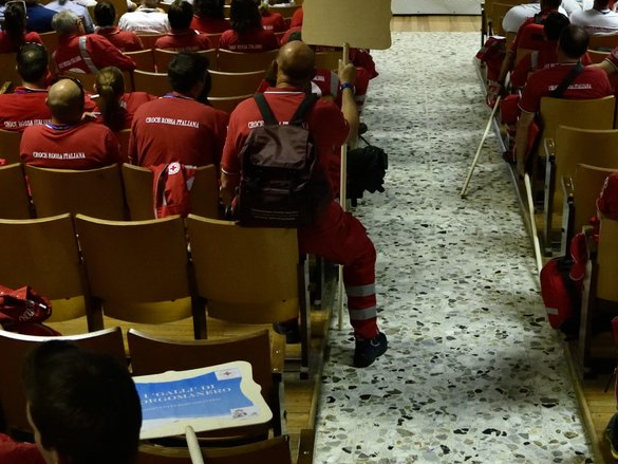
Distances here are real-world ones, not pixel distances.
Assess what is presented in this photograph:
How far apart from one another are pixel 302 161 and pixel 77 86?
49.6 inches

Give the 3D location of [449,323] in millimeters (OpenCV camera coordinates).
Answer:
(633, 406, 4910)

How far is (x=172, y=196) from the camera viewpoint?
4581mm

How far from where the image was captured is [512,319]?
4953 mm

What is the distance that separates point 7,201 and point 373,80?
17.3 ft

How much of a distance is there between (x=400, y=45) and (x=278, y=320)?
744cm

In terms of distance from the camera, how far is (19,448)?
240cm

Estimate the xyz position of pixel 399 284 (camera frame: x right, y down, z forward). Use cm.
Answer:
(45, 25, 535)

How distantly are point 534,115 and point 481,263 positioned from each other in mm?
999

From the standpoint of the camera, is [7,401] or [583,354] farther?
[583,354]

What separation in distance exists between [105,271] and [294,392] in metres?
0.86

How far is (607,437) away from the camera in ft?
12.6

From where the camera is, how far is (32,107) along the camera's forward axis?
554 centimetres

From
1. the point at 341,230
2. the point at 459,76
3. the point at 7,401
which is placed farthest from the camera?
the point at 459,76

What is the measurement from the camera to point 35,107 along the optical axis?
5.55 metres

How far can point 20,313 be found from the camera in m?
3.54

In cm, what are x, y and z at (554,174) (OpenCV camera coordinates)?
(129, -30, 564)

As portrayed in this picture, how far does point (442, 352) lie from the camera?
15.2 feet

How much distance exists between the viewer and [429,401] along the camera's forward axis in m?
4.25

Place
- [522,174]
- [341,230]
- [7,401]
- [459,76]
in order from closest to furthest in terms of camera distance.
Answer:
[7,401], [341,230], [522,174], [459,76]

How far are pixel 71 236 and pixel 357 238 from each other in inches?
43.2

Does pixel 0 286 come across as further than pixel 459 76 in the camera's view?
No

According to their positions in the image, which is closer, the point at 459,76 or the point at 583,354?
the point at 583,354
